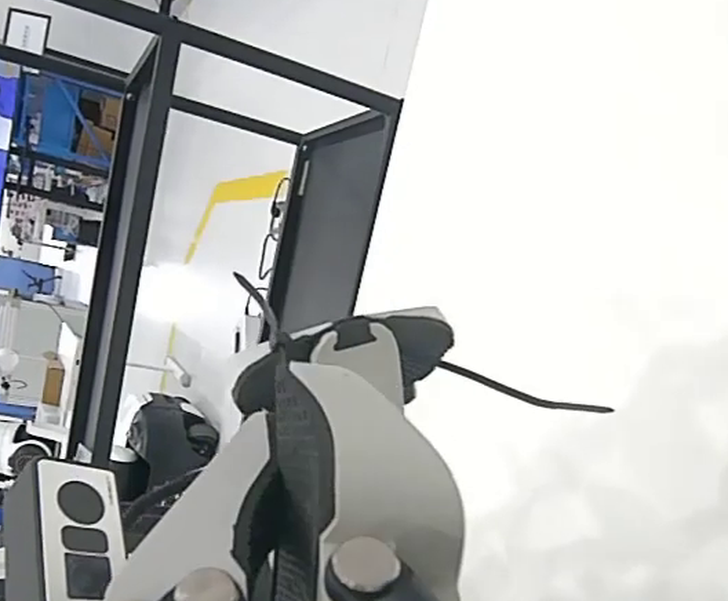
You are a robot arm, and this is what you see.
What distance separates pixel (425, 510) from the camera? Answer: 9.1 cm
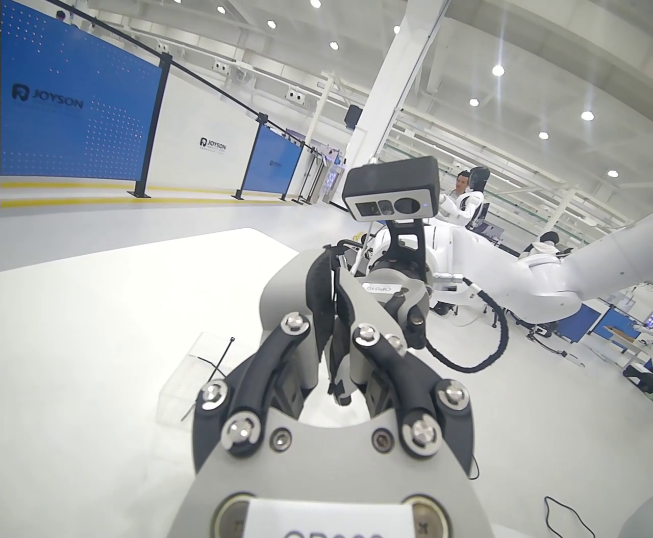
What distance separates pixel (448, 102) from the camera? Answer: 460.0 cm
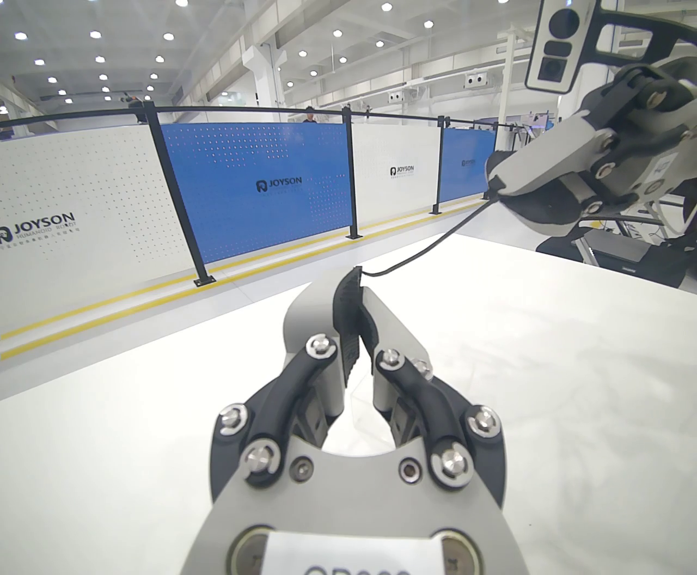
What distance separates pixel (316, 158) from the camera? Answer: 228.9 cm
